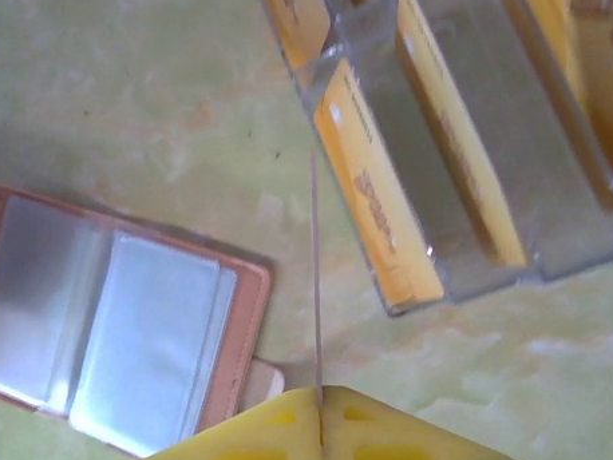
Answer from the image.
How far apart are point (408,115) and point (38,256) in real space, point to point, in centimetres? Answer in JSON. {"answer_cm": 19.9}
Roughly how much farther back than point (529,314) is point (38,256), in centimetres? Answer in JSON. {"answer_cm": 6.9}
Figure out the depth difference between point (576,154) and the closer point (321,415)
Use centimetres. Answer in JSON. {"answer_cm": 5.1}
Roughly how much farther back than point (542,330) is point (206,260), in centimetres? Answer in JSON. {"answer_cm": 3.9}
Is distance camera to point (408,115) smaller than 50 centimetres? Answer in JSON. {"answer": true}
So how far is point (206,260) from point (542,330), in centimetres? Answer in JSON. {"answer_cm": 14.3}
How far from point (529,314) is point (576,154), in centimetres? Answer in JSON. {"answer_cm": 8.9}
